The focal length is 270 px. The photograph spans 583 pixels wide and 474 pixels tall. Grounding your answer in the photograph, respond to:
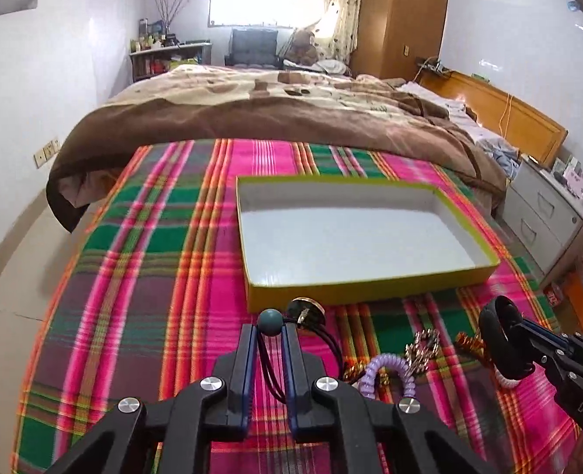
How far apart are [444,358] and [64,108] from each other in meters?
1.996

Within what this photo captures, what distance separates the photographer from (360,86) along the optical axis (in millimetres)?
1288

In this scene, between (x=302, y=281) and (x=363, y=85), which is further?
(x=363, y=85)

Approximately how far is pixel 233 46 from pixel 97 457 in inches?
116.97

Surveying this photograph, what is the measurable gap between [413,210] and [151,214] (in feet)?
1.074

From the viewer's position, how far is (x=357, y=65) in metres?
2.292

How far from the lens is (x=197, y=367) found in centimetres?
15.5

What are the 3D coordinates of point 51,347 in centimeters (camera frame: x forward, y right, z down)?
(13.1, -18.6, 8.1)

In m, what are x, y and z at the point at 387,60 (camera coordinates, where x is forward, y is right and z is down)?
(1.812, 0.833, -1.508)

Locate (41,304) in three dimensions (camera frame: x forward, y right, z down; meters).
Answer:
(0.643, -0.924, 0.227)

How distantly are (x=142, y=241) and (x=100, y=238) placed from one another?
4.9 centimetres

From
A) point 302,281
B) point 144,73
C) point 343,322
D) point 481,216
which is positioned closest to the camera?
point 343,322

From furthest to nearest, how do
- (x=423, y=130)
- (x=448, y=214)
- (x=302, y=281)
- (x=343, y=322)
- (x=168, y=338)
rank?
(x=423, y=130), (x=448, y=214), (x=302, y=281), (x=343, y=322), (x=168, y=338)

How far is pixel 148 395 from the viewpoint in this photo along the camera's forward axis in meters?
0.132

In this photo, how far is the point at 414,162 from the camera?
487 millimetres

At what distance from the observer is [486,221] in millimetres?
371

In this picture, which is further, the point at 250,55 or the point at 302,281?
the point at 250,55

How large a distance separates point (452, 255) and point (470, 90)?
191.7 centimetres

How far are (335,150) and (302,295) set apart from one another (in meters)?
0.335

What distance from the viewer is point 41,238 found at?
34.48 inches

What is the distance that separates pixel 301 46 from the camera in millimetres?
2212

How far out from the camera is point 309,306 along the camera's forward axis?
0.133 m
